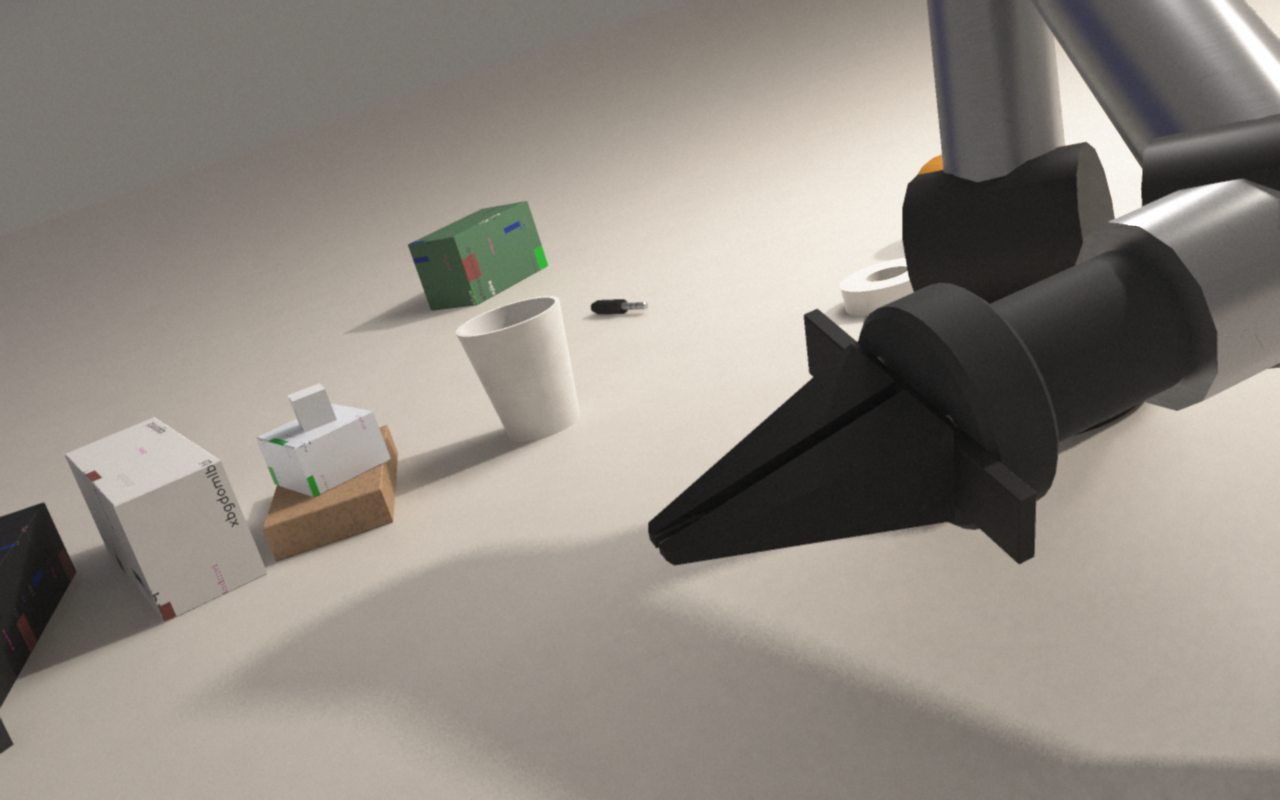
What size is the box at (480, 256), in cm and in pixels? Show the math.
True size ~ 13.6 cm
Edges: (419, 278), (538, 236)
Apparent size = sqrt((538 - 419)**2 + (278 - 236)**2) = 126 px
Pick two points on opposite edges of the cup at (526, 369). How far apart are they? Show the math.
True size ~ 6.1 cm
Edges: (482, 385), (568, 356)
Apparent size = sqrt((568 - 482)**2 + (385 - 356)**2) = 91 px
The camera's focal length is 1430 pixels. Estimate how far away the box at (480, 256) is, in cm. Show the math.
Depth = focal length * true size / apparent size = 1430 * 13.6 / 126 = 154.3 cm
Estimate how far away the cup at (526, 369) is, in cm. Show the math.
Depth = focal length * true size / apparent size = 1430 * 6.1 / 91 = 95.9 cm
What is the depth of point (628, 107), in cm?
283.7
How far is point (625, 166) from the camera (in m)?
2.083
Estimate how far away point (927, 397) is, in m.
0.411
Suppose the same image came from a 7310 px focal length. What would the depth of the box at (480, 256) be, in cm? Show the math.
Depth = focal length * true size / apparent size = 7310 * 13.6 / 126 = 789.0 cm
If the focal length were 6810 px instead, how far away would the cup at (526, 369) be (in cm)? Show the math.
Depth = focal length * true size / apparent size = 6810 * 6.1 / 91 = 456.5 cm
